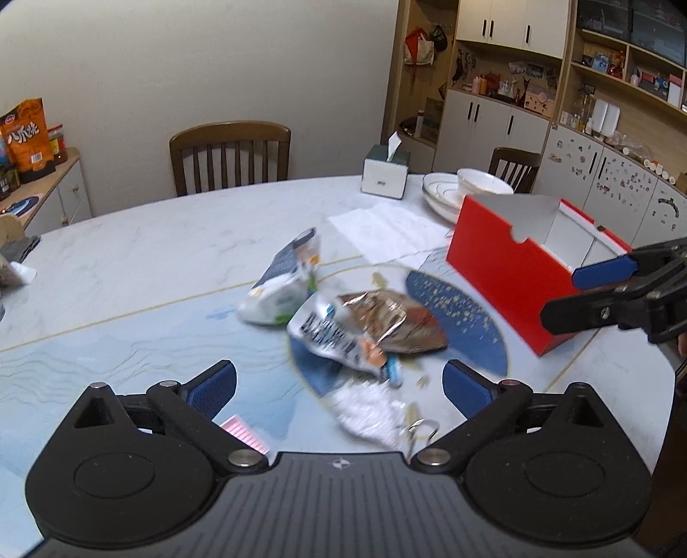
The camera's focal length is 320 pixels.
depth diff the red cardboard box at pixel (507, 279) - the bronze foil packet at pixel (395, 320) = 0.066 m
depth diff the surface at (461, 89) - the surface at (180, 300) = 1.871 m
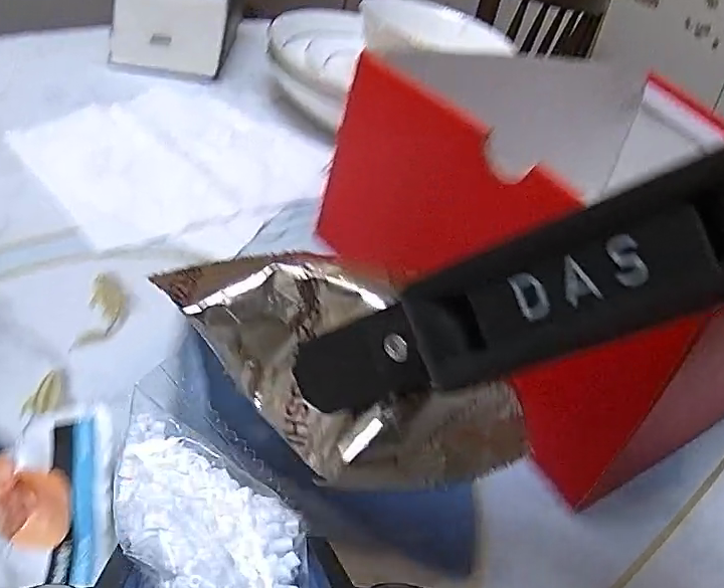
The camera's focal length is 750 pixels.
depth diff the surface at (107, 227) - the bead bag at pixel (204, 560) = 0.237 m
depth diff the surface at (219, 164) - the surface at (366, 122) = 0.084 m
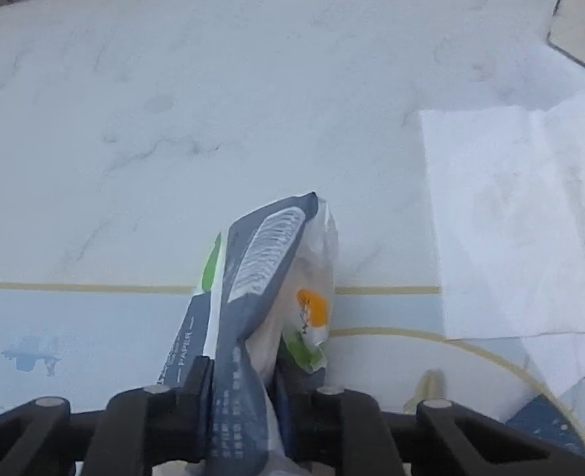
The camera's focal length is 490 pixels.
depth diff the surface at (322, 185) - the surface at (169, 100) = -0.042 m
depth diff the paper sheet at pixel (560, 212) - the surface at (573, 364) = 0.038 m
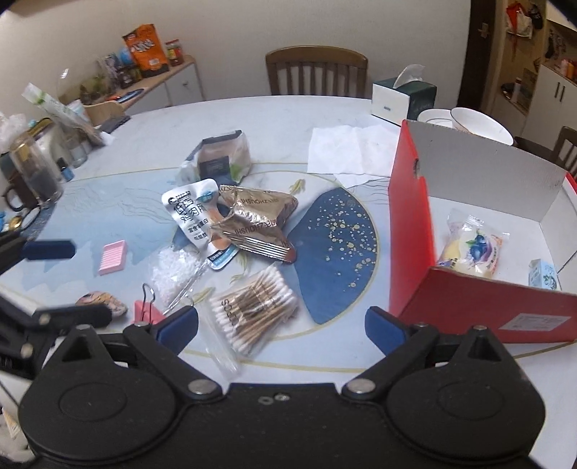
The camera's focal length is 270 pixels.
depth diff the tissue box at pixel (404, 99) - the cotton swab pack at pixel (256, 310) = 0.185 m
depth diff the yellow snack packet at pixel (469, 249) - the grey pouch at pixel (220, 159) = -0.129 m
